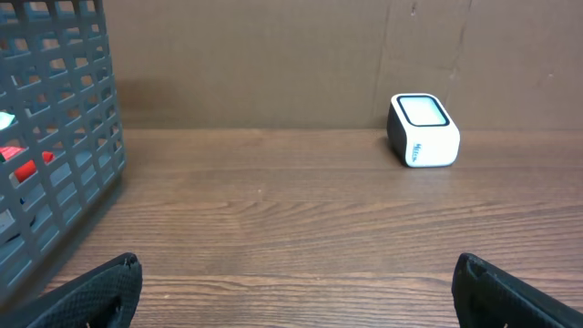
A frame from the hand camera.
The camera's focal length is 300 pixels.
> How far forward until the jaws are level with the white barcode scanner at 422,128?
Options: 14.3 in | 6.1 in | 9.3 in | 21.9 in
14.3 in
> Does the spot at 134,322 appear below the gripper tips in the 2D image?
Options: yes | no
yes
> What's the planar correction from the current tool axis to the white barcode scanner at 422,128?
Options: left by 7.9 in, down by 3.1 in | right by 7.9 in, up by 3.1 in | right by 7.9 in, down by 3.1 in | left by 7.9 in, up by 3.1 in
right by 7.9 in, down by 3.1 in
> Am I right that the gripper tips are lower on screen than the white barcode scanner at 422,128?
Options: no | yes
yes
